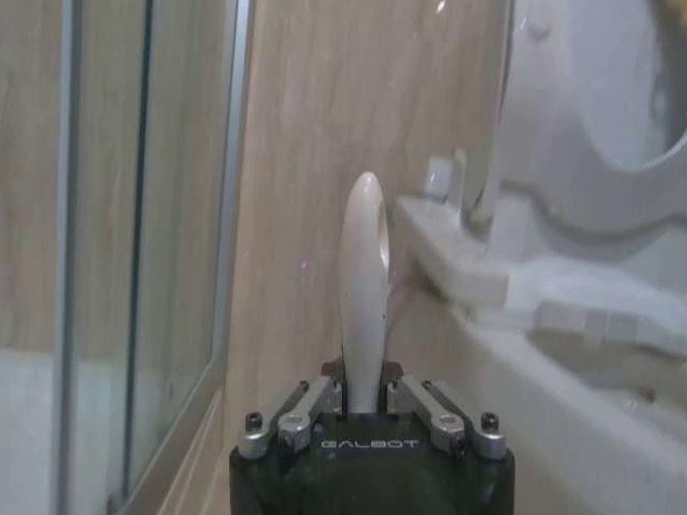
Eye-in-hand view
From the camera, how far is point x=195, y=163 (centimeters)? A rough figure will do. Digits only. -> 65
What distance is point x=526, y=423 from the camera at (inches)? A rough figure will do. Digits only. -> 13
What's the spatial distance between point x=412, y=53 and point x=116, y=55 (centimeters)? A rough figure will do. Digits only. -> 60
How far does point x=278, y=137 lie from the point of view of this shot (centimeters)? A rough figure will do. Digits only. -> 75
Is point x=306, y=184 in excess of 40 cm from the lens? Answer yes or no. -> yes
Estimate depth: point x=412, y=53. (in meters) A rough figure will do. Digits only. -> 0.78
